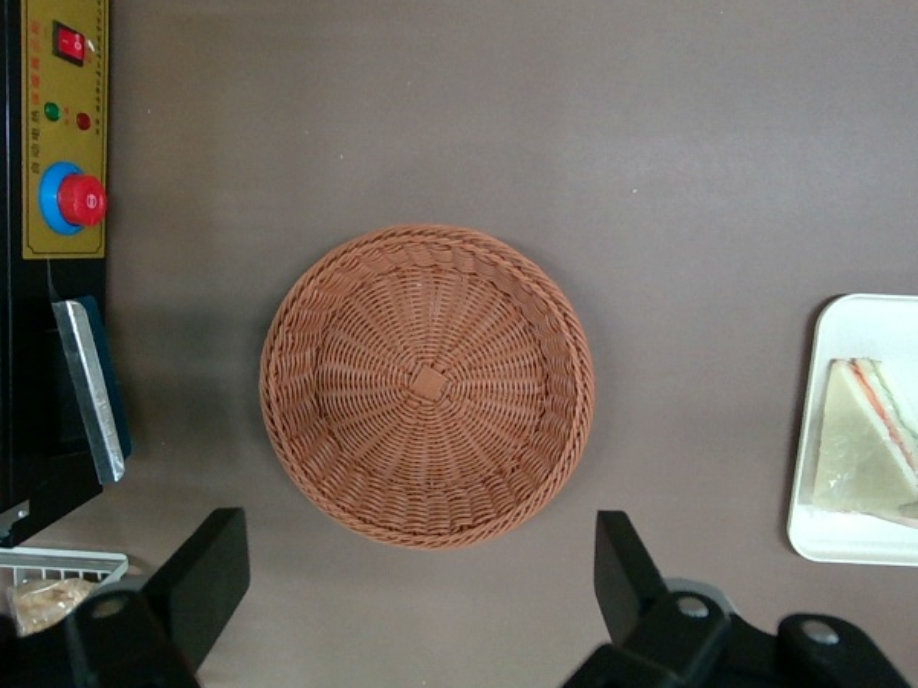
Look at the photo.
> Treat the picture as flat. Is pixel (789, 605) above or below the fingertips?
below
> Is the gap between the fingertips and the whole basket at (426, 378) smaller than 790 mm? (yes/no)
yes
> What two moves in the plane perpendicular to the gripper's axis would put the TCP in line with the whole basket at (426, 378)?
26 mm to the left, 58 mm down
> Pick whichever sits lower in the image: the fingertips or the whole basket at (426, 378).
the fingertips
